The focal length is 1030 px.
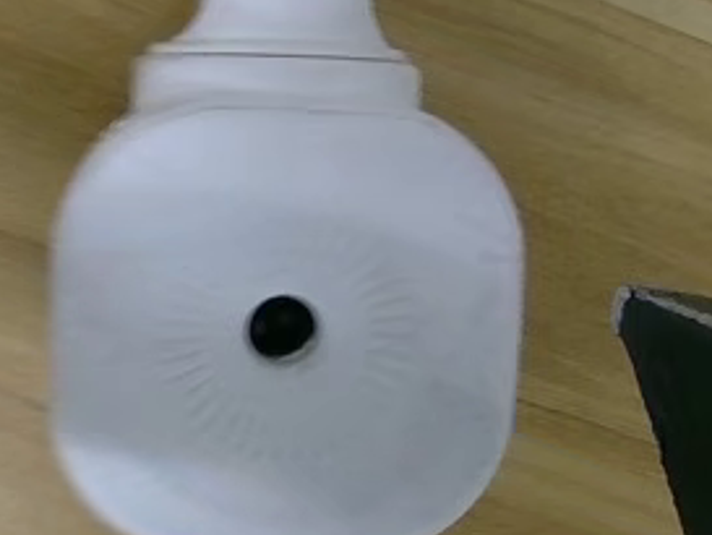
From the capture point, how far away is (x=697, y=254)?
0.165m

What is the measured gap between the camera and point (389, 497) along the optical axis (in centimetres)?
11.3

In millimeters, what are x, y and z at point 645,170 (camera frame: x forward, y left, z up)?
(162, -43, 15)

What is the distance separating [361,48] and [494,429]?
4.4 cm

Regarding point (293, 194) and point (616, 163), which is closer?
point (293, 194)

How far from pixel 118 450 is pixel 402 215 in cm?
3.9

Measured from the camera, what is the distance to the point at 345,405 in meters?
0.111

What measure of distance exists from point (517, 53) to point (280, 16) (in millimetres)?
54

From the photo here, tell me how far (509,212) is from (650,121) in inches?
2.23

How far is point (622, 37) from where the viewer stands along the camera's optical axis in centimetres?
15.8

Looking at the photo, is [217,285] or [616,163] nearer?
[217,285]

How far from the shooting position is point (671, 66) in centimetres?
16.1

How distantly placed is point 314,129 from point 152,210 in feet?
0.062

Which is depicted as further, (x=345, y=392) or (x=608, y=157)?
(x=608, y=157)

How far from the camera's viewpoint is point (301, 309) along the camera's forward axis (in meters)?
0.110

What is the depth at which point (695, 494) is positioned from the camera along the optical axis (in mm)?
97

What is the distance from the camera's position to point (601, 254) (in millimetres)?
162

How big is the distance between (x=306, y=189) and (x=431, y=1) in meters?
0.056

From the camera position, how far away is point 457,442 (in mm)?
114

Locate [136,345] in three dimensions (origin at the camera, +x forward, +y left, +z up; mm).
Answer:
(105, 23, -8)

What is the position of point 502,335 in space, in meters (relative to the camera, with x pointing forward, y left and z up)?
(0.114, -0.015, -0.007)
